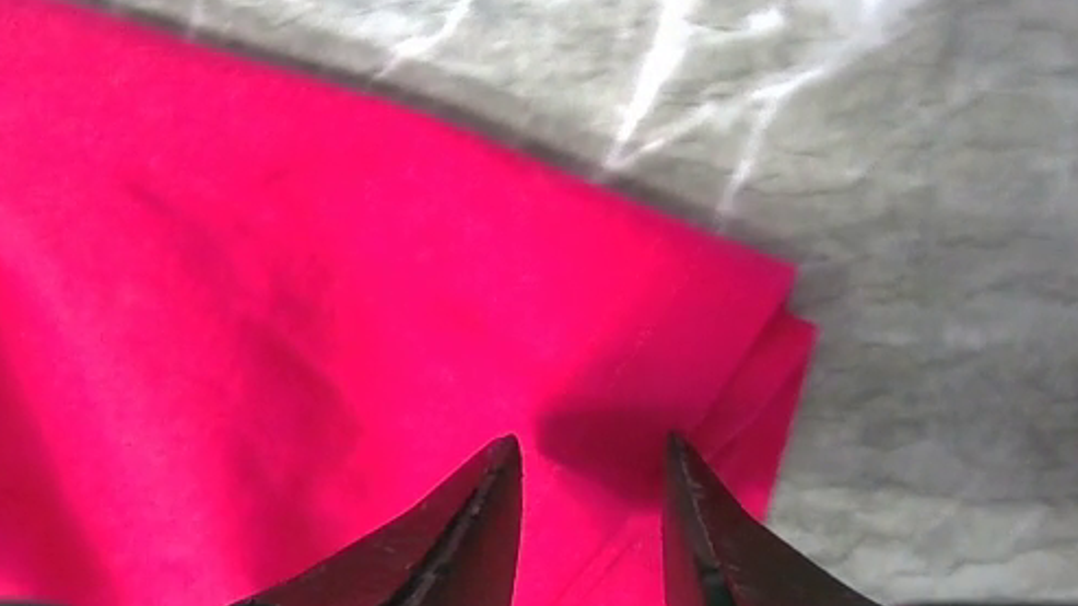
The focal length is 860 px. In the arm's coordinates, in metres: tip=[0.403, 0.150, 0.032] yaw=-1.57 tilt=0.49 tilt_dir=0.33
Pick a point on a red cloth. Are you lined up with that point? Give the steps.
Red cloth: at (224, 298)
Where the gripper would land: (599, 434)
Gap right in the image: about -0.070 m
Gap up in the image: about 0.022 m
Image right, in the arm's axes = (cos(yaw), sin(yaw)) = (cos(-1.57), sin(-1.57)) = (0.001, -1.000)
Image up, in the arm's axes = (-sin(yaw), cos(yaw)) = (1.000, 0.001)
Move = gap right * image right + gap up * image up = -0.070 * (0.001, -1.000) + 0.022 * (1.000, 0.001) = (0.022, 0.070) m
New position = tip + move = (0.403, 0.150) + (0.022, 0.070) = (0.425, 0.220) m
Distance to move = sqrt(0.022^2 + 0.070^2) = 0.073 m
Lined up (within 0.02 m)? 0.073 >= 0.02, so no
